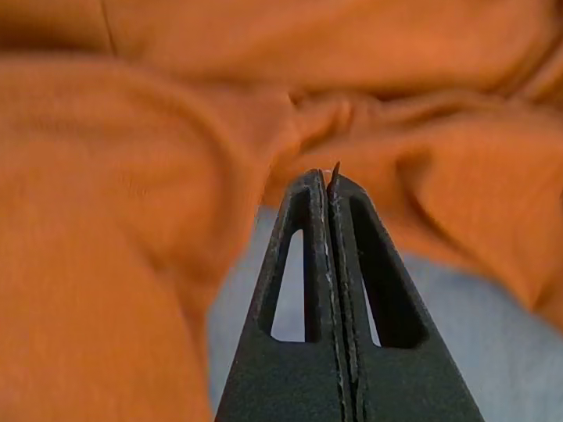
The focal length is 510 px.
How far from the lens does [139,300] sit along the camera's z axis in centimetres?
15.4

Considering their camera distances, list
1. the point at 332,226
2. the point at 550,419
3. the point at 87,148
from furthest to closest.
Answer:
the point at 550,419
the point at 87,148
the point at 332,226

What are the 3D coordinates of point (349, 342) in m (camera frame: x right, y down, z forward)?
(0.011, 0.021, 0.083)

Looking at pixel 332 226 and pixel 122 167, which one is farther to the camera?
pixel 122 167

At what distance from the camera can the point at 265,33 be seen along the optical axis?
0.606ft

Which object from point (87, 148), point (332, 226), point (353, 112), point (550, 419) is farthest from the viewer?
point (550, 419)

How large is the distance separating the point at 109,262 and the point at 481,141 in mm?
140

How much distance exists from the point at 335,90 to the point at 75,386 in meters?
0.138

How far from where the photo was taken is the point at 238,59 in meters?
0.181

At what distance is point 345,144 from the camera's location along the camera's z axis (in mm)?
184

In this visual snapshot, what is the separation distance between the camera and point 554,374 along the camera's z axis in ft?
0.862

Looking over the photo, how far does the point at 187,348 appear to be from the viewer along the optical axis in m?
0.164

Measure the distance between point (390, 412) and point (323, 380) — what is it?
11mm

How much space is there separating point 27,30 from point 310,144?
9.7 centimetres

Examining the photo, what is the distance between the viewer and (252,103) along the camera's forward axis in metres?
0.169

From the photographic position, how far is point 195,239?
165 mm

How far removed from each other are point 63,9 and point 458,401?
0.492 feet

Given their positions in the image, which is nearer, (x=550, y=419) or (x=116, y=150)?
(x=116, y=150)

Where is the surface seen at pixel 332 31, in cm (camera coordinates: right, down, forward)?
(1.9, -6.8, 19.4)

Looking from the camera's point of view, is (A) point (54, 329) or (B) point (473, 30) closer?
(A) point (54, 329)

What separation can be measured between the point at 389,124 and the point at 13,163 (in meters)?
0.127

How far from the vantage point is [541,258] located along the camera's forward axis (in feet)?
0.717

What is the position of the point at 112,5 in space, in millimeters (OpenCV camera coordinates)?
(-53, -65, 160)
